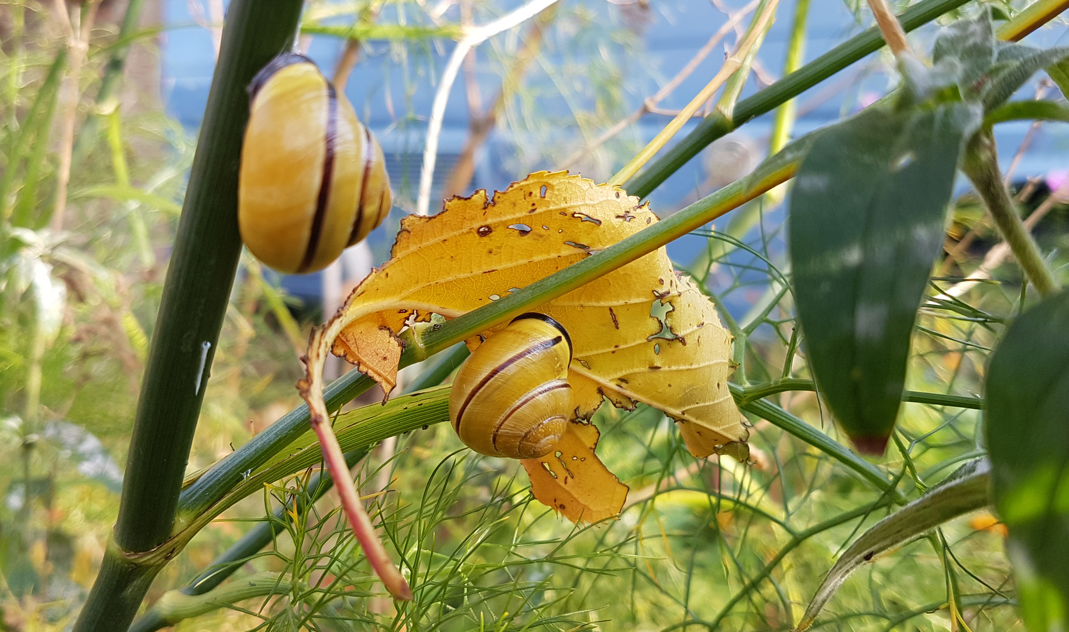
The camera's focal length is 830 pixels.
How wide is the snail shell spiral at (515, 390), for grasping purposes? Answer: about 0.016 m
Along its longest axis, how long is the yellow snail shell at (306, 171)? Answer: about 0.018 m
